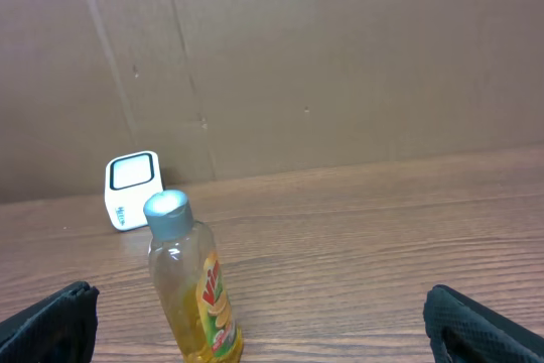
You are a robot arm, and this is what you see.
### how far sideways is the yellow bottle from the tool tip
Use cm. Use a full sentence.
The left-right offset of the yellow bottle with respect to the end effector is 6.0 centimeters to the left.

